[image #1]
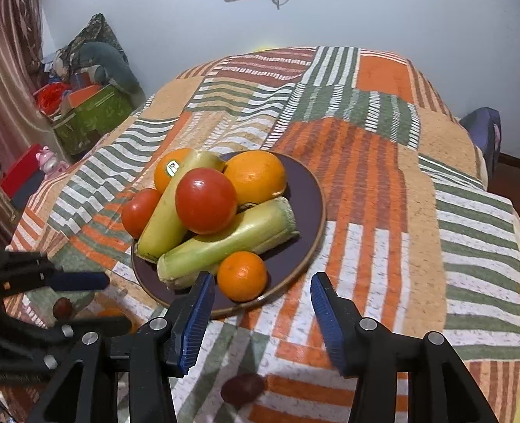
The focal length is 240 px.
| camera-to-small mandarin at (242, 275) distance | 15.1 cm. |
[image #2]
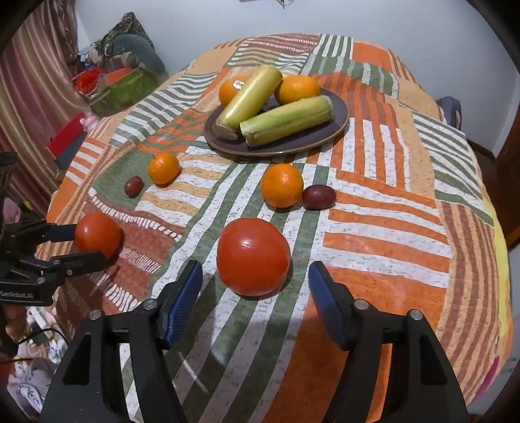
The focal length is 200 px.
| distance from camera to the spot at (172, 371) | 8.5 cm. |
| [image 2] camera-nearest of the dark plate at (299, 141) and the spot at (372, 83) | The dark plate at (299, 141). |
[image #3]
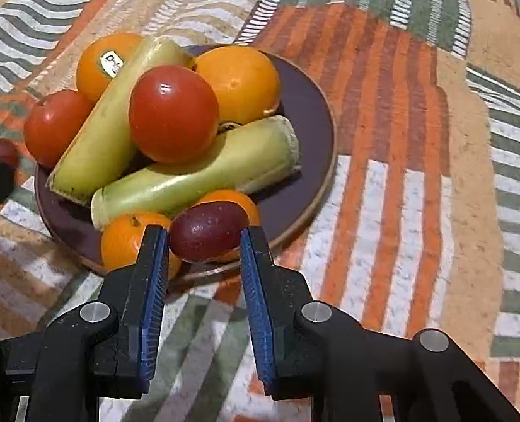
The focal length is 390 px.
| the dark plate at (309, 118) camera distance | 23.7 cm. |
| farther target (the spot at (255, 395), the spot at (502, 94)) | The spot at (502, 94). |
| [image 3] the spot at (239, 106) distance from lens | 21.6 cm. |
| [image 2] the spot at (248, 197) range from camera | 17.4 cm. |
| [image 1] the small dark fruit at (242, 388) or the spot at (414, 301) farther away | The spot at (414, 301). |
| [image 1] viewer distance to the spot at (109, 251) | 23.3 cm. |
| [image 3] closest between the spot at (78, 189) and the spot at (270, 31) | The spot at (78, 189). |
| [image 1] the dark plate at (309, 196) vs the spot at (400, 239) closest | The spot at (400, 239). |
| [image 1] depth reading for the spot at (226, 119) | 38.1 cm. |
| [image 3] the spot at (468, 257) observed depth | 19.2 cm. |
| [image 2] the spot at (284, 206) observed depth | 15.4 cm. |
